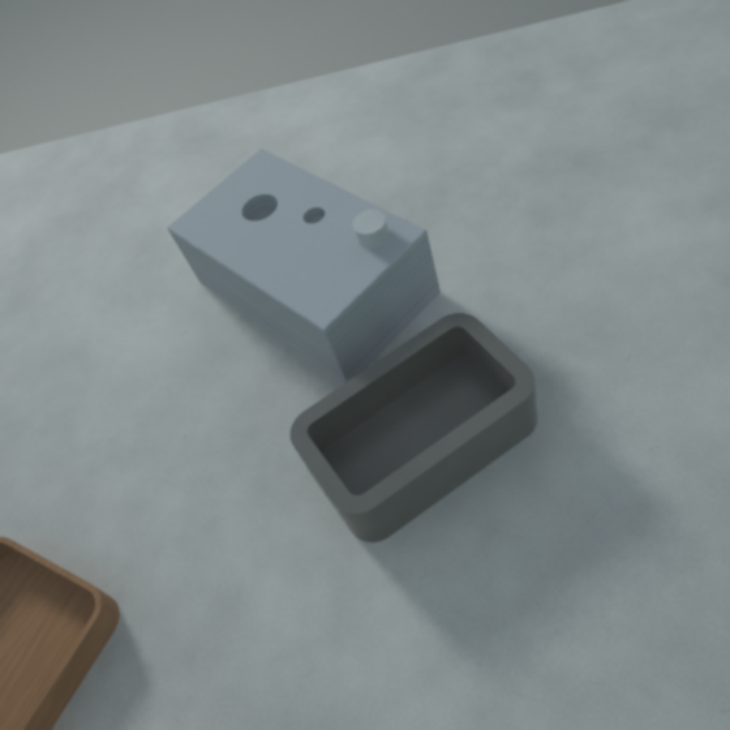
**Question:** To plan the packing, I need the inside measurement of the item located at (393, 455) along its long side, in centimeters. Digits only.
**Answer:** 8

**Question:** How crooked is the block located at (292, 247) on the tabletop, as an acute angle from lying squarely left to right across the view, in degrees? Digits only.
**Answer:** 43

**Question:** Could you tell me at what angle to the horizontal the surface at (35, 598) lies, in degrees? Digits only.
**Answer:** 0

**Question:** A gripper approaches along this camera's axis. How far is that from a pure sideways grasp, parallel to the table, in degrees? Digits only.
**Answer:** 53

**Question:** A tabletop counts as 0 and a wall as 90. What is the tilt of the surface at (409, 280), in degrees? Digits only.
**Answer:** 90

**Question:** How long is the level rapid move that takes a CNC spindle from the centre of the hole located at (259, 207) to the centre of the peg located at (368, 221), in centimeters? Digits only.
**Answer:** 6

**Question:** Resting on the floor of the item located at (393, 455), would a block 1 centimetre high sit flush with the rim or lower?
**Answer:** Yep.

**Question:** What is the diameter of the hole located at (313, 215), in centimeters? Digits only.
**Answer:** 1

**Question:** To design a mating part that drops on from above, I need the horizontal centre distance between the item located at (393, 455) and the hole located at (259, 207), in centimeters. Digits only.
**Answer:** 13

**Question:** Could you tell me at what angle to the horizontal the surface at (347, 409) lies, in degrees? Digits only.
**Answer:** 90

